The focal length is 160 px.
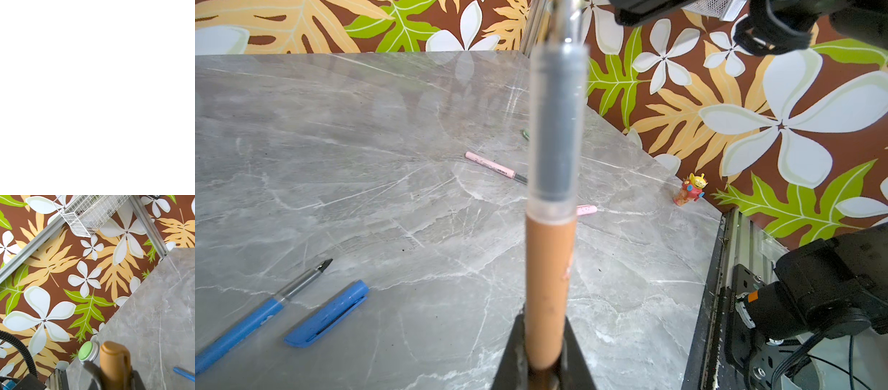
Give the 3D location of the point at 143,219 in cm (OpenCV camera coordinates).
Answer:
(21.2, -31.0, 69.3)

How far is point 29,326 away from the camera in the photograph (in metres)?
0.654

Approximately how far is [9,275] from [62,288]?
186mm

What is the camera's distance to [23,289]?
0.618m

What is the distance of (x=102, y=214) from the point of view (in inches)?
19.10

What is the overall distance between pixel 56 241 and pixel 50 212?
0.309 feet

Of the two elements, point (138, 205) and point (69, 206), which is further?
point (138, 205)

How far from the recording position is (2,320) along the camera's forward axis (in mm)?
620

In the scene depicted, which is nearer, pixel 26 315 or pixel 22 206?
pixel 22 206

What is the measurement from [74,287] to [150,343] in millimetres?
374

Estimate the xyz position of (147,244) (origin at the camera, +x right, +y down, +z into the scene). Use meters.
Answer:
(0.247, -0.222, 0.748)

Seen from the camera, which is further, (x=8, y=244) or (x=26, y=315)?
(x=26, y=315)

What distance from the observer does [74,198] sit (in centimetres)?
60.4

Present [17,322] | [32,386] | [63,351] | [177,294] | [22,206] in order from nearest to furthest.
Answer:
[32,386], [177,294], [22,206], [17,322], [63,351]

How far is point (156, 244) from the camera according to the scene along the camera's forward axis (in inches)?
29.21

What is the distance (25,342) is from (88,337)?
26.0cm

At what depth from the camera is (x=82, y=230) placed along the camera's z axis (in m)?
0.536

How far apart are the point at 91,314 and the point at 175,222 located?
0.506 meters

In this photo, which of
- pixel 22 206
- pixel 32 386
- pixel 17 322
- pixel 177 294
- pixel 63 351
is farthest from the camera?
pixel 63 351

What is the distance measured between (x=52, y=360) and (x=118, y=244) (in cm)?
56.5

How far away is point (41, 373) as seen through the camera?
0.715m

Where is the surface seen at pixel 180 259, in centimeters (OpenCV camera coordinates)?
(34.2, -12.5, 61.0)

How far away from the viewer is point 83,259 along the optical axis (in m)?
0.665
